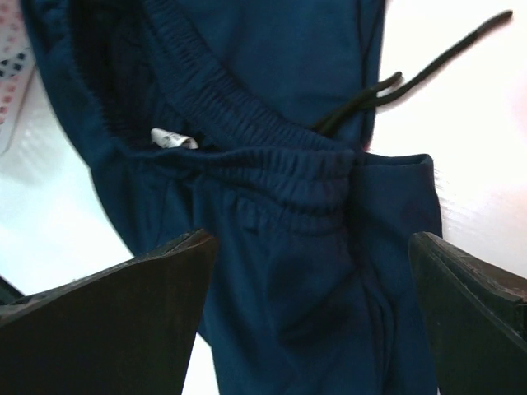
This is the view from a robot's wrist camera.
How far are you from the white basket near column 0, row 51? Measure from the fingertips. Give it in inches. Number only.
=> 13.0
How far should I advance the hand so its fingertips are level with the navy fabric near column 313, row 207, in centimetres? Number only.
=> 2.6
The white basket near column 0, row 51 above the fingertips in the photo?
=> yes
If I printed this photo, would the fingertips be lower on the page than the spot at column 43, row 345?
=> no
